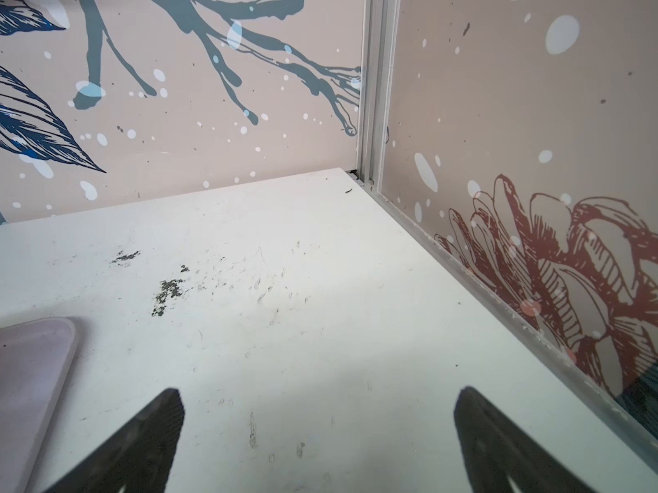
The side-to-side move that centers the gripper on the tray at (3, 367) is 0.25 m left.
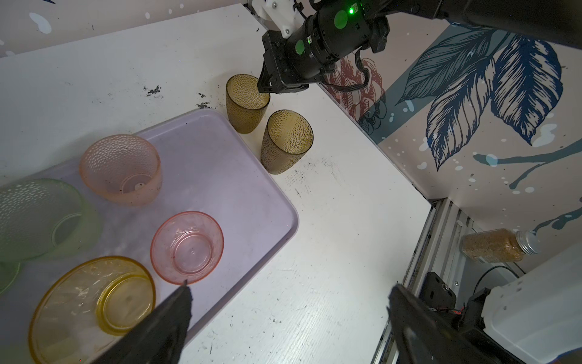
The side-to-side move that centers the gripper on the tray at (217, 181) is 0.12 m left.
